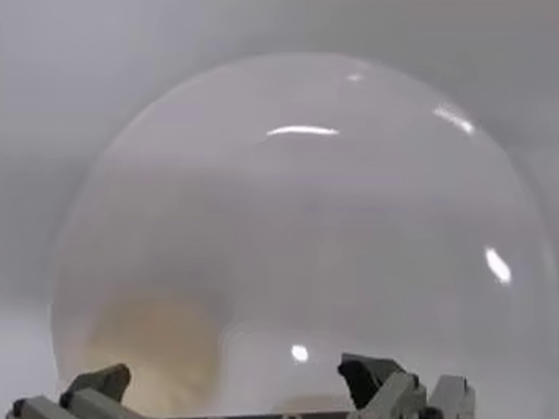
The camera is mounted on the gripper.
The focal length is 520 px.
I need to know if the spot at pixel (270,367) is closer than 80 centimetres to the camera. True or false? True
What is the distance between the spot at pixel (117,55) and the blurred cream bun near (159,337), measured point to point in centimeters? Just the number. 18.6
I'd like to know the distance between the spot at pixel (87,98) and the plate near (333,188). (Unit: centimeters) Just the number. 17.0
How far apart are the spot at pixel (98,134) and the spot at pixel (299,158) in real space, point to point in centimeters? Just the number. 13.2
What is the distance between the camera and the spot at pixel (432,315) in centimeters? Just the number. 35.6
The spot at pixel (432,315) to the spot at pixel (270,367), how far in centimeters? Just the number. 11.3
